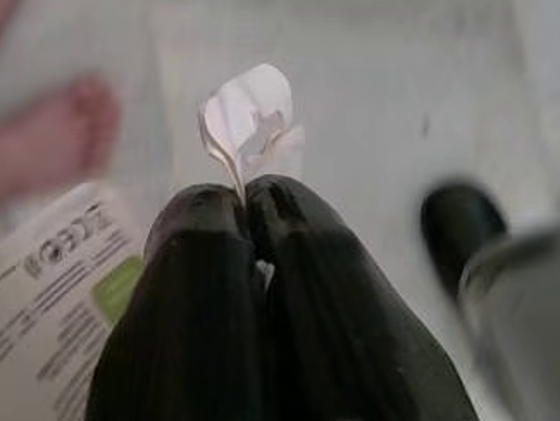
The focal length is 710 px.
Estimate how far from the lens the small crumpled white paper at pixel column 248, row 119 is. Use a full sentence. The small crumpled white paper at pixel column 248, row 119 has a depth from the camera of 11.7 cm.
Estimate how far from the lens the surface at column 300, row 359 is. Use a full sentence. The surface at column 300, row 359 has a depth from the camera of 6.6 cm.
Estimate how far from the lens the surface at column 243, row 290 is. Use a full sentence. The surface at column 243, row 290 has a depth from the camera of 7.0 cm.
